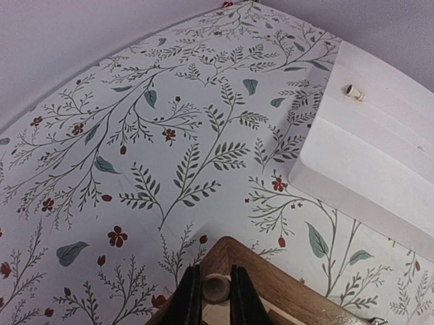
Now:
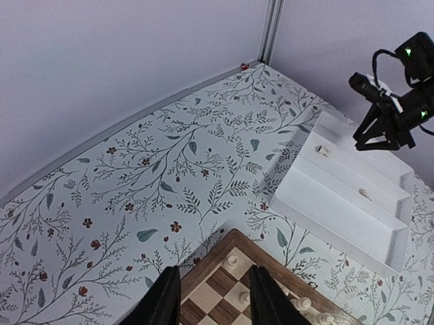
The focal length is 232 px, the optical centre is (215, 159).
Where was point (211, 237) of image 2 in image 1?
[183, 253]
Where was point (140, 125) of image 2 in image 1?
[78, 81]
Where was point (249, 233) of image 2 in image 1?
[258, 240]
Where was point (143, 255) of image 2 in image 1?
[67, 291]
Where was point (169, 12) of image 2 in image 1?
out of view
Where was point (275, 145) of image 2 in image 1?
[283, 86]
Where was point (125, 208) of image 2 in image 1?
[42, 208]
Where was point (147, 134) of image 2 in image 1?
[86, 91]
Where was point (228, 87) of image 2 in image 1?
[205, 24]
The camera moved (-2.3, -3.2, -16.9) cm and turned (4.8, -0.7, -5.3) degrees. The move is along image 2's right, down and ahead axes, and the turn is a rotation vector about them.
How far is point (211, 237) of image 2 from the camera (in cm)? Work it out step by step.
In image 1: (183, 253)
Lens distortion: too large to triangulate
Depth by eye ≈ 32.4 cm
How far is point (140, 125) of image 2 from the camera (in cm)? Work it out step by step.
In image 1: (78, 81)
Lens distortion: too large to triangulate
Depth by eye ≈ 44.8 cm
